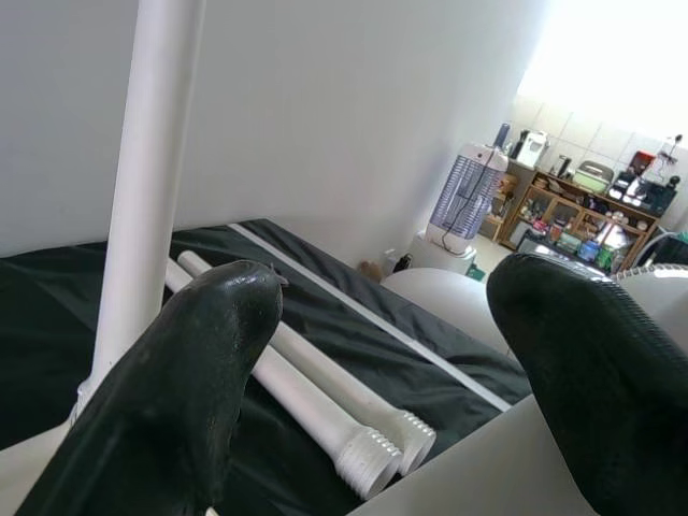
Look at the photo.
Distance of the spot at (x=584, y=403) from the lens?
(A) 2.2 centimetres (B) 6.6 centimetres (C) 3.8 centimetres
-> B
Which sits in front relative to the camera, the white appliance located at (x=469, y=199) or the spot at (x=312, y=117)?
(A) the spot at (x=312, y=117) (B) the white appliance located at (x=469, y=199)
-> A
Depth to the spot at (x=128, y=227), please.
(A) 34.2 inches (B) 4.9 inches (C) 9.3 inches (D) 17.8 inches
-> C
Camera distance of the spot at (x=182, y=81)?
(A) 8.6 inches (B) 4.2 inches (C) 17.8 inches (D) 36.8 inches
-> A
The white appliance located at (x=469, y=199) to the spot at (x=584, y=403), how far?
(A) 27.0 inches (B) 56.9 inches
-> B
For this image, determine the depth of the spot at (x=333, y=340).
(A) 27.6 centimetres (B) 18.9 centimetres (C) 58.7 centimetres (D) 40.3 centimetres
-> C
